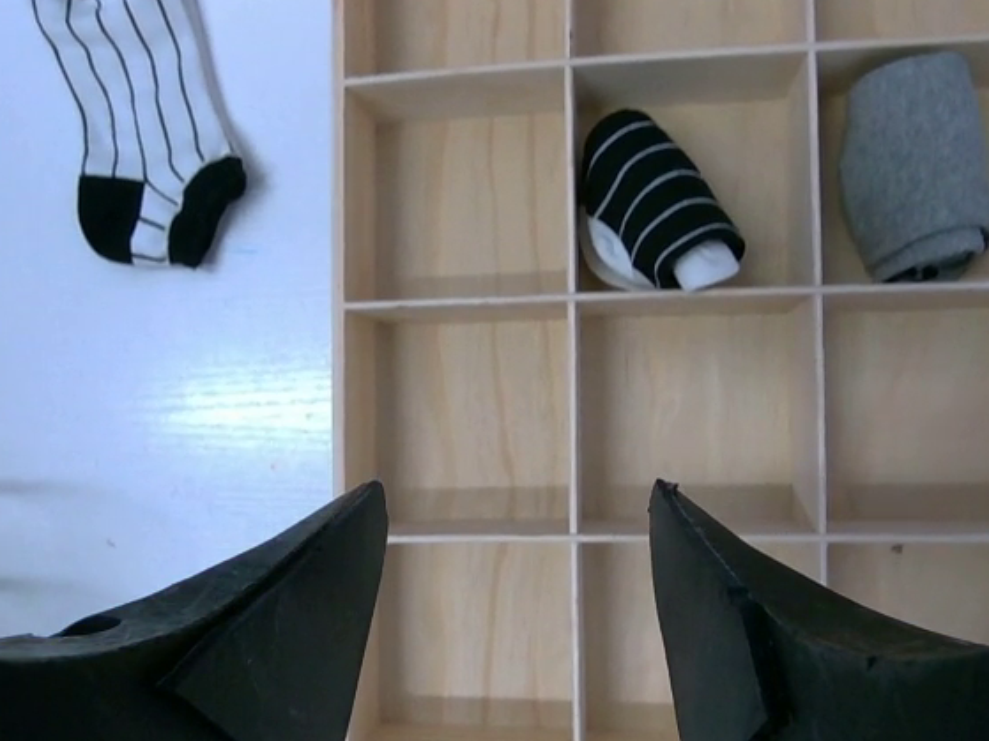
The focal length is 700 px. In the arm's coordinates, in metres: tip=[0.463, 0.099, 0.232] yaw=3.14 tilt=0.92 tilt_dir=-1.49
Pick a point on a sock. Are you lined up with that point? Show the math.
Sock: at (657, 232)
Where the gripper would land if it went straight down: (576, 472)
Offset right in the image ≈ 0.037 m
Offset up in the image ≈ 0.105 m
Image right, in the arm's axes = (cos(yaw), sin(yaw)) = (cos(3.14), sin(3.14)) = (-1.000, 0.002)
Image up, in the arm's axes = (-sin(yaw), cos(yaw)) = (-0.002, -1.000)
Move = offset right * image right + offset up * image up = 0.037 * (-1.000, 0.002) + 0.105 * (-0.002, -1.000) = (-0.037, -0.105) m
Target = tip + move = (0.463, 0.099) + (-0.037, -0.105) = (0.426, -0.006) m
Distance to move = sqrt((-0.037)^2 + (-0.105)^2) = 0.111 m
Lined up (within 0.02 m)? 0.111 >= 0.02, so no
